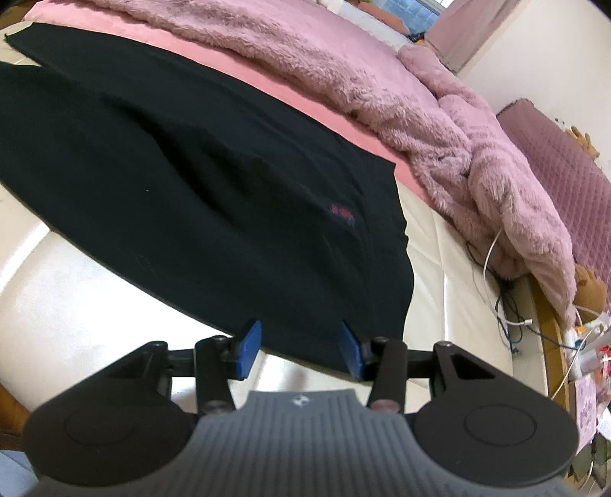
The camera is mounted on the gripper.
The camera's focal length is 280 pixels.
Straight-line distance, the small red logo at column 342, row 214 to pixel column 348, row 285, in centimeters?
=> 8.0 cm
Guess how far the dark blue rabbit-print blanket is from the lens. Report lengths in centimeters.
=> The camera can't see the dark blue rabbit-print blanket from here.
At which pixel can you see the fluffy pink blanket, and how far away, in centimeters?
=> column 382, row 84, 46.4 cm
